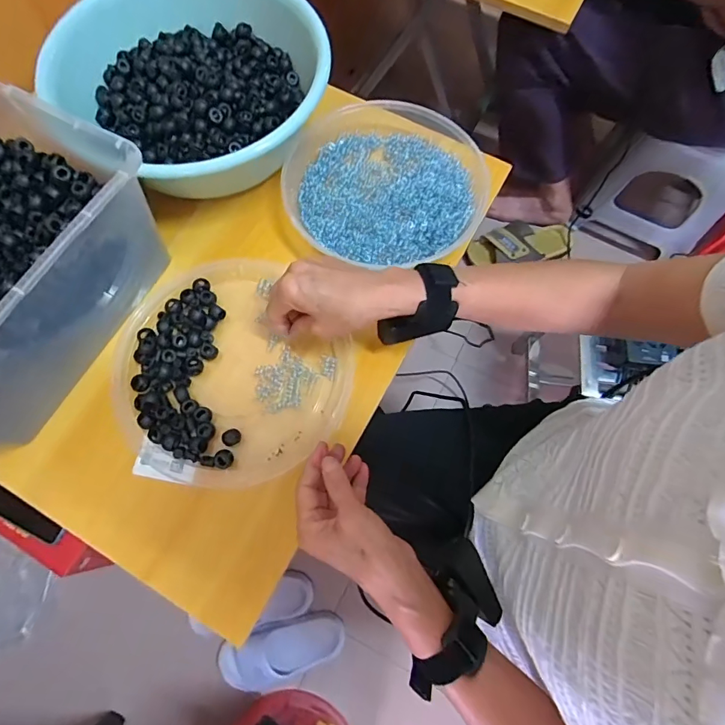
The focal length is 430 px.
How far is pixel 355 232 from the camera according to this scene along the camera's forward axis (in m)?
0.48

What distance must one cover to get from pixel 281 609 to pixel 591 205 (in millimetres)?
1084

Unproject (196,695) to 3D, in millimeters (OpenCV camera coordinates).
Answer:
(-305, 610, 784)

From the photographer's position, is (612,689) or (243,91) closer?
(612,689)

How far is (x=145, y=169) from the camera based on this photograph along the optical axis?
407mm

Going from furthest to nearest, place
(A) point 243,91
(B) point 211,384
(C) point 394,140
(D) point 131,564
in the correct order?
(C) point 394,140
(A) point 243,91
(B) point 211,384
(D) point 131,564

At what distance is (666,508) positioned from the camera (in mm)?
219

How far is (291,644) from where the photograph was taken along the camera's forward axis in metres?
0.77

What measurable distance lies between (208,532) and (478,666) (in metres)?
0.25

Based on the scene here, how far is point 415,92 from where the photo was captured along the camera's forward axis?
1062 mm

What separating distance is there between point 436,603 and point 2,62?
0.74 m

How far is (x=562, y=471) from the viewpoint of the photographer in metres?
0.35

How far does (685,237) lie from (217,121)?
991 millimetres

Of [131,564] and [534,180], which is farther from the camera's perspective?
[534,180]

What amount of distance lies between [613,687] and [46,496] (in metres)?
0.44

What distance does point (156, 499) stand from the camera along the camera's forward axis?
407 mm

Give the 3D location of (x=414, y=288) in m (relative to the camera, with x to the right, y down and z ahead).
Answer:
(0.043, -0.062, 0.357)

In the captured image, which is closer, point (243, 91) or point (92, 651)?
point (243, 91)

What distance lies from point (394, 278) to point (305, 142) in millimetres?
262

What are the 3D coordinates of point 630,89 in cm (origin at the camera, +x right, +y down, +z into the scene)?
(45.6, -46.4, 72.7)

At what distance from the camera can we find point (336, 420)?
43.1 cm

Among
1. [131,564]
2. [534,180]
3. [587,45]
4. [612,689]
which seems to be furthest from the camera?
[534,180]

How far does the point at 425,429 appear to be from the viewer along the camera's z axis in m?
0.48
